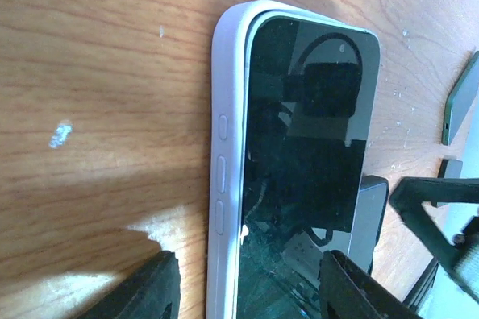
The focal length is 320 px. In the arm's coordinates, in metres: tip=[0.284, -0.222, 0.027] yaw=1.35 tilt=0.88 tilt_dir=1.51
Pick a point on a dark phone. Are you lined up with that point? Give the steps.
Dark phone: at (460, 101)
Spot straight below the gripper: (230, 259)
Offset right in the image ≈ 0.414 m
Offset up in the image ≈ 0.003 m
Image right, in the arm's axes = (cos(yaw), sin(yaw)) = (cos(1.35), sin(1.35)) = (0.219, 0.976)
Image up, in the arm's axes = (-sin(yaw), cos(yaw)) = (-0.976, 0.219)
Move = offset right × image right + offset up × image up = 0.414 × (0.219, 0.976) + 0.003 × (-0.976, 0.219) = (0.088, 0.405) m
Goal = tip + move = (0.284, -0.222) + (0.088, 0.405) = (0.372, 0.183) m
Distance to move = √(0.088² + 0.405²) = 0.414 m
Lined up (within 0.02 m)? 0.414 ≥ 0.02, so no
